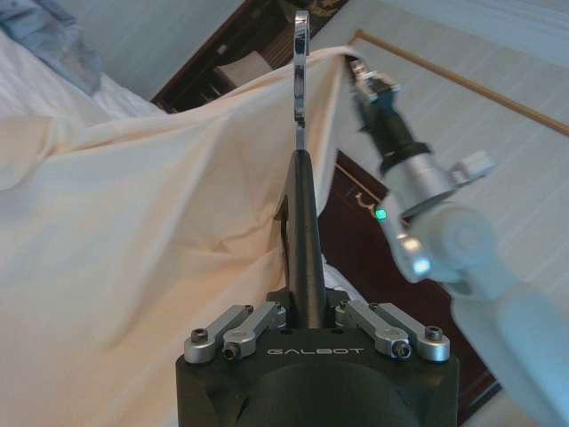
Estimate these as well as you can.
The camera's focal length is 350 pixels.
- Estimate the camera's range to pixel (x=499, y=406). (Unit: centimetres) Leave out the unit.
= 143
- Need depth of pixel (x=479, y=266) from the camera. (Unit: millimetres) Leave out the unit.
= 354
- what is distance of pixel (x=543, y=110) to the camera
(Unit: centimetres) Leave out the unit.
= 178
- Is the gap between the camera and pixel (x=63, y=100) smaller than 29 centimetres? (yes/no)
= no
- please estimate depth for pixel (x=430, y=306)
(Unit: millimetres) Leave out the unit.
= 1654
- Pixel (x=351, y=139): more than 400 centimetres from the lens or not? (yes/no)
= no
